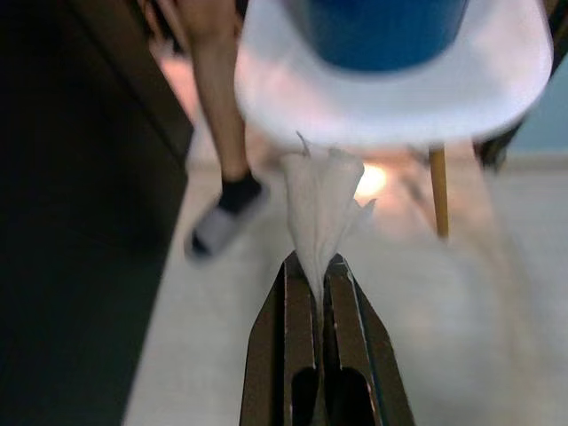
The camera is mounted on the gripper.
Q: Report the depth value at the white tissue @ x=321, y=199.
A: 99 mm
Q: Let me know the depth of the point at x=498, y=88.
A: 507 mm
Q: what is distance between the point at x=169, y=248 and the white tissue @ x=321, y=199
A: 908 mm
